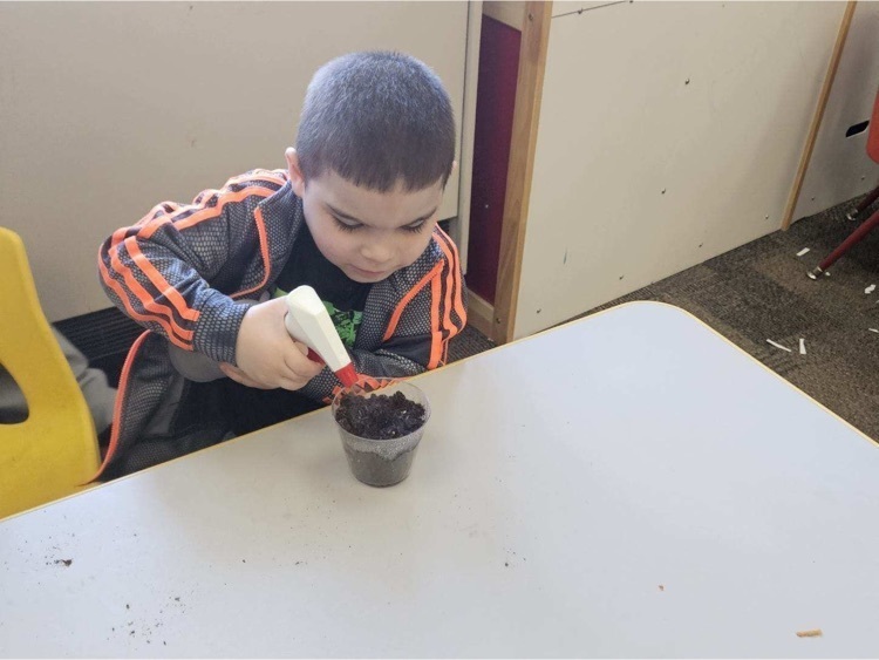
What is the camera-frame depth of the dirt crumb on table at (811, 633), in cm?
62.4
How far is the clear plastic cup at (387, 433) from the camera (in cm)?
70.6
